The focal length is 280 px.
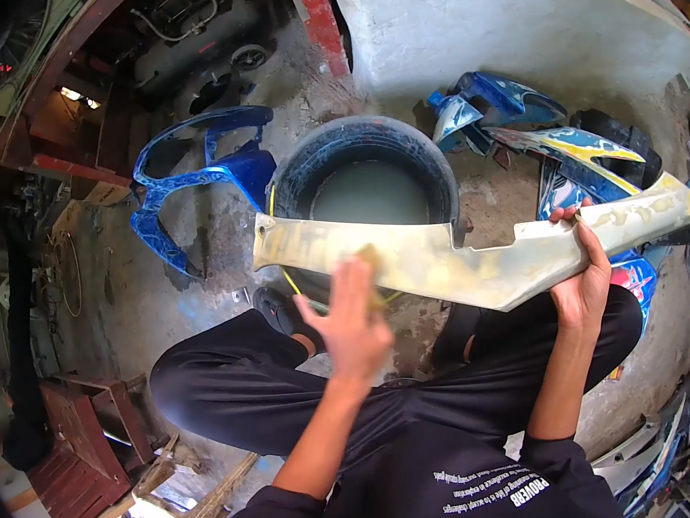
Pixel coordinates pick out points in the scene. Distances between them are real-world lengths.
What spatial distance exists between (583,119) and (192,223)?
127.7 centimetres

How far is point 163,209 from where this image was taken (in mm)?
857

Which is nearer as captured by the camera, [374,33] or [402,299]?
[374,33]

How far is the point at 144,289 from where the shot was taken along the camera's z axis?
878 millimetres

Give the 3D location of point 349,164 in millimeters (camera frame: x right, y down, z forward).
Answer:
(9, -212, 604)

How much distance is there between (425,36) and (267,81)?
0.61m

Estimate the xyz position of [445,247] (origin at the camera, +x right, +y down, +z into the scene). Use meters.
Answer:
(0.117, -0.014, 0.316)

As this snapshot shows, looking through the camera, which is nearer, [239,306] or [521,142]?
[521,142]

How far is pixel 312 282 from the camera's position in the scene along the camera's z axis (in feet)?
1.55

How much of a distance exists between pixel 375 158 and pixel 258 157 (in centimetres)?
26.0

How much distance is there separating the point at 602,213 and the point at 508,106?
361 millimetres

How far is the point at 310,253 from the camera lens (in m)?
0.42

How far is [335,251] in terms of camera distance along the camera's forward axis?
400 millimetres

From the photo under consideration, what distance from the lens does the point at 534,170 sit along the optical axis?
0.61 meters

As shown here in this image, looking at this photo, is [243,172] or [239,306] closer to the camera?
[243,172]

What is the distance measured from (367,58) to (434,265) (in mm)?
403

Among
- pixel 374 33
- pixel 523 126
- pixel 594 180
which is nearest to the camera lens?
pixel 374 33

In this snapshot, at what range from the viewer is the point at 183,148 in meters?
0.81

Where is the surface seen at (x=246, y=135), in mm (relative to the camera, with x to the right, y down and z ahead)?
(-322, -398, 808)

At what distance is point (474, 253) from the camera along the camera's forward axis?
0.966 feet

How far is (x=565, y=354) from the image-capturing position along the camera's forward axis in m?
0.24

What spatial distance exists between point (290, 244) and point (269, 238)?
52 millimetres

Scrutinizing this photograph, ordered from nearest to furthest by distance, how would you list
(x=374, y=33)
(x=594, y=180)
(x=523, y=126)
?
(x=374, y=33)
(x=594, y=180)
(x=523, y=126)
